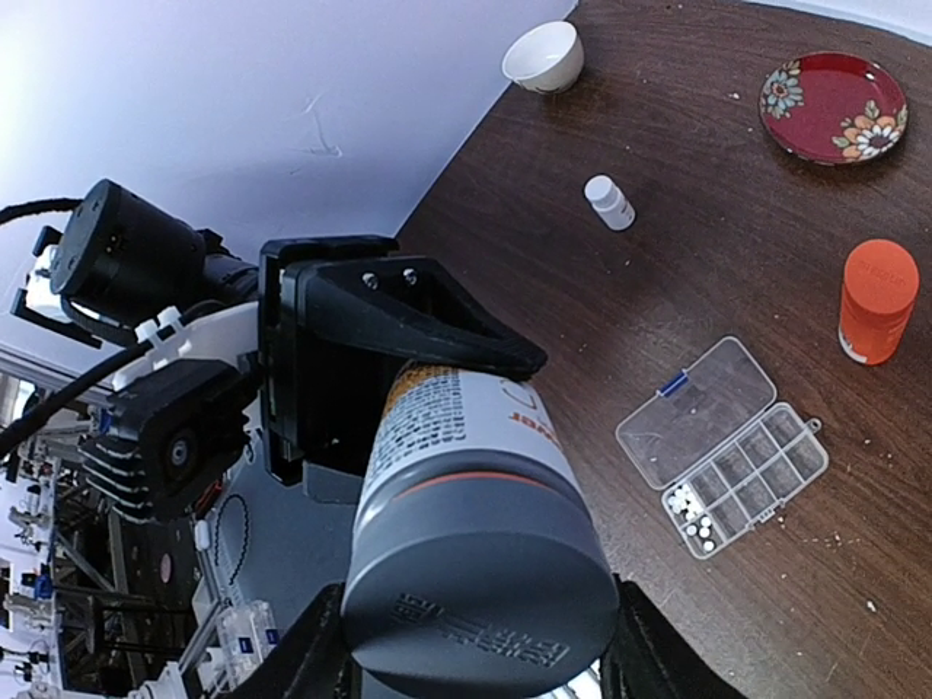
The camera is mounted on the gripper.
**Question:** If pixel size alone were used to judge real size, would that method underestimate or overestimate the small white bottle located at column 603, row 192 relative to the orange bottle located at column 881, row 273?
**Answer:** underestimate

**Question:** Interpolating halfway from the small white bottle located at column 603, row 192 toward the orange bottle located at column 881, row 273, is the new point to the right or left of where you started?
**Answer:** right

**Question:** If a push sent the small white bottle located at column 603, row 192 sliding away from the orange bottle located at column 881, row 273, which direction would it head from the camera's viewpoint, left or right?
**Answer:** left

**Question:** If the camera may only move in a straight line, which of the small white bottle located at column 603, row 192 or the orange bottle located at column 881, row 273 is the longer trip to bump?
**Answer:** the small white bottle

